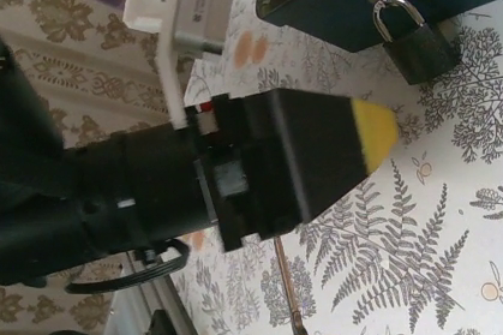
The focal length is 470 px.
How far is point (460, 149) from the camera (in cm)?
23.8
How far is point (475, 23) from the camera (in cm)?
24.3
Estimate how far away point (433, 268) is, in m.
0.239
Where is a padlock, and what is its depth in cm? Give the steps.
Pixel: (424, 55)
Edges: (388, 52), (428, 24)
Apparent size = √((428 - 388)² + (52 - 24)²) = 49 px
True size ≈ 2.7 cm
Depth = focal length · true size / apparent size = 470 · 2.7 / 49 = 25.9 cm
